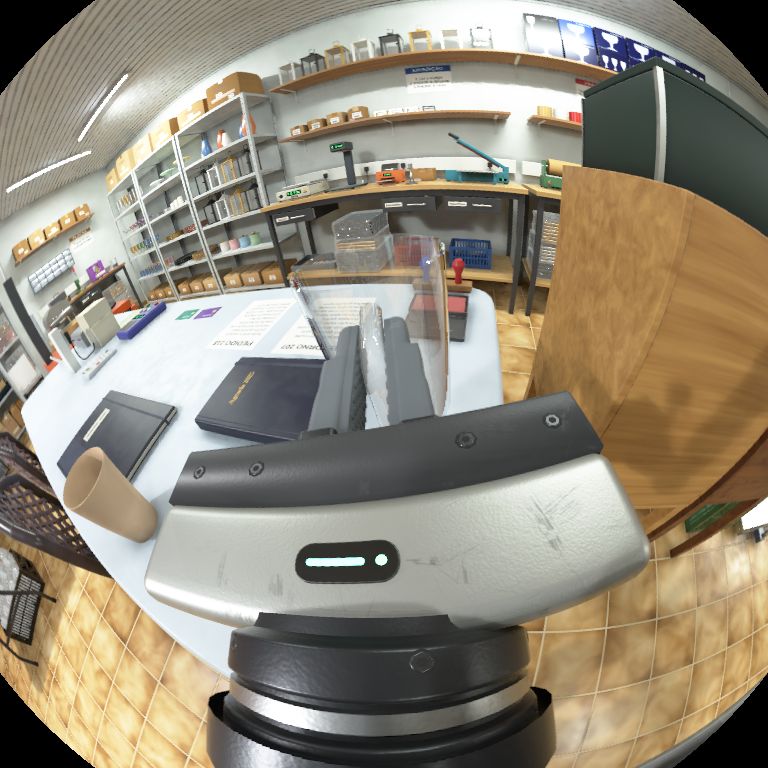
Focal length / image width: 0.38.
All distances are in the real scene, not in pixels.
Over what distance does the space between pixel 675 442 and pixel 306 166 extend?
9.390 feet

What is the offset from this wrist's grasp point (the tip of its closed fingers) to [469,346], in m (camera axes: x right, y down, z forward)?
(0.141, -0.036, 0.297)

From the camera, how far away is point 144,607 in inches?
6.99

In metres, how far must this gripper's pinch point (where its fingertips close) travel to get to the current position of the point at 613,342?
0.311

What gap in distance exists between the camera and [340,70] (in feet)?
3.922

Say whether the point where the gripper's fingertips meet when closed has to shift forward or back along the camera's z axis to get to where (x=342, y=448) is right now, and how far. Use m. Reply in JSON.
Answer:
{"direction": "back", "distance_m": 0.085}

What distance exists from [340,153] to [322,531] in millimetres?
2674

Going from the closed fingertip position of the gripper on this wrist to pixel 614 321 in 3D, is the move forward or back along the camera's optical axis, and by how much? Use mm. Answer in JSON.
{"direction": "forward", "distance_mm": 120}

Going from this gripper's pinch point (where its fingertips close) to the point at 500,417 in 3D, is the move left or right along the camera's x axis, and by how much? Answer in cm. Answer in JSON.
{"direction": "right", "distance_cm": 3.1}

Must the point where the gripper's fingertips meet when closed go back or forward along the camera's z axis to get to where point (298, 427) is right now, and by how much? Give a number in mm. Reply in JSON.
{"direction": "forward", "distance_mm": 181}

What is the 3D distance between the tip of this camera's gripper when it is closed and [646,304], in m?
0.275

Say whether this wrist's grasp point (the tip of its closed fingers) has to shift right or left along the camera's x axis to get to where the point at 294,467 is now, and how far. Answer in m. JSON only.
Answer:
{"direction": "left", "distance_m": 0.016}

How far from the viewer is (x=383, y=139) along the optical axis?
5.593ft

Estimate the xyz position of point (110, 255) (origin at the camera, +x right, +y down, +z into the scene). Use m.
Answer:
(-4.246, -1.995, 2.734)

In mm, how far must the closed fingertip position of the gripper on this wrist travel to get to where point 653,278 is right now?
275

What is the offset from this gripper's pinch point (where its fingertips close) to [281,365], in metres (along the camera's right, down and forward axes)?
(-0.153, -0.004, 0.276)

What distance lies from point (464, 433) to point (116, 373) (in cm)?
91.3

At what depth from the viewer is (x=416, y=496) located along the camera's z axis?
0.172ft

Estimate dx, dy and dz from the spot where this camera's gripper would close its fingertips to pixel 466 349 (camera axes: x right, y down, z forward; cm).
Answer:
(13.5, -3.0, 29.2)

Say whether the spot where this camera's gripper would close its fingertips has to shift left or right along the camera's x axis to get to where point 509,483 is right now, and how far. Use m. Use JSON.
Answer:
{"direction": "right", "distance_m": 0.028}
